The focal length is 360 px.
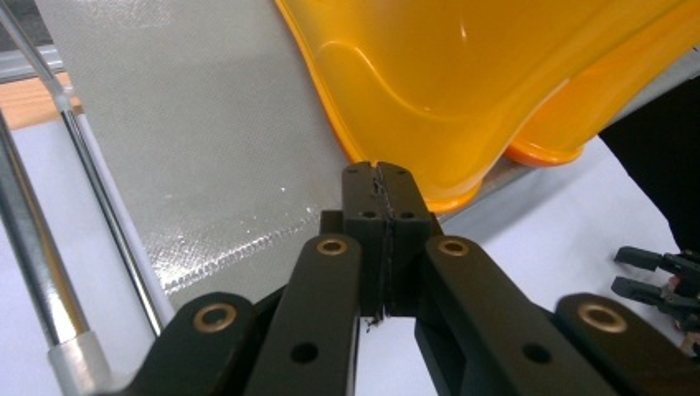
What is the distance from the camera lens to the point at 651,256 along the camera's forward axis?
42.3 centimetres

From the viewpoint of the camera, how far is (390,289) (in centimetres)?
8.8

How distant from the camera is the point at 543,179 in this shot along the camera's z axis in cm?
45.3

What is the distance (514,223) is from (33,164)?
46.8cm

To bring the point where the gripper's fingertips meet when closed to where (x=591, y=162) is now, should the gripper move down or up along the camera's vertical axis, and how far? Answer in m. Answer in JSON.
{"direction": "up", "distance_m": 0.045}

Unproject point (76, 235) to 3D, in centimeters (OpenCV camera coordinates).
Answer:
(-21.6, 2.9, 28.0)

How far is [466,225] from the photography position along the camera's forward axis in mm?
391

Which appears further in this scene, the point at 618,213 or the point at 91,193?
the point at 618,213

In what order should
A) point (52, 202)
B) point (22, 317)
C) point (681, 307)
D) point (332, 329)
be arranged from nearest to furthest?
point (332, 329) → point (22, 317) → point (52, 202) → point (681, 307)

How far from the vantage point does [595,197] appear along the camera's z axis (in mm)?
470

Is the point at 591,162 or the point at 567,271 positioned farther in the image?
the point at 591,162

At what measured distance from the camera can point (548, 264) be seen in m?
0.407

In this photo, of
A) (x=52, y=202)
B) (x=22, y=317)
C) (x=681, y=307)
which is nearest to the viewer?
(x=22, y=317)

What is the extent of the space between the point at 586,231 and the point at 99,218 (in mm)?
522

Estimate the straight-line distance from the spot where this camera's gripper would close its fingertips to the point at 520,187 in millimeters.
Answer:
386

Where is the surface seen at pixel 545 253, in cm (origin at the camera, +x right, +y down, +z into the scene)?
(22.5, 6.3, 41.1)

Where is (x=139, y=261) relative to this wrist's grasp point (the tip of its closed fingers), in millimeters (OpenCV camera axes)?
(-173, 55, 177)

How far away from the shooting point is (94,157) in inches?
12.16

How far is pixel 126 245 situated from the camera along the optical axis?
28.7 centimetres

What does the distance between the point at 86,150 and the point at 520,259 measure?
442 millimetres

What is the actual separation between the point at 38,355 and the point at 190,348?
290 mm

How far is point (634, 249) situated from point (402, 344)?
32.5 centimetres

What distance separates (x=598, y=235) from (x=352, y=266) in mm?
490

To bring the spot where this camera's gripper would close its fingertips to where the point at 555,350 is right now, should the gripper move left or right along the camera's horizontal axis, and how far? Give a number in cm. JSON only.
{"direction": "right", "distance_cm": 2.5}

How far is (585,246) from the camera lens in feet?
1.423

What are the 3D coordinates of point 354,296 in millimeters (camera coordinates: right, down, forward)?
(1, 17, 63)
